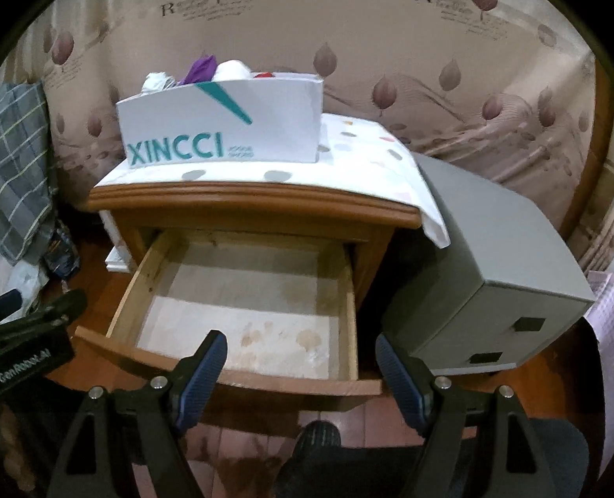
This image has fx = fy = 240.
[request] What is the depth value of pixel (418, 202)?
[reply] About 26.6 centimetres
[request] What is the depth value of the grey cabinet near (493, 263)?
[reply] About 25.0 centimetres
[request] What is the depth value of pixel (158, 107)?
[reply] About 23.1 centimetres
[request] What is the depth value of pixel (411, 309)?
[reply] About 40.4 centimetres
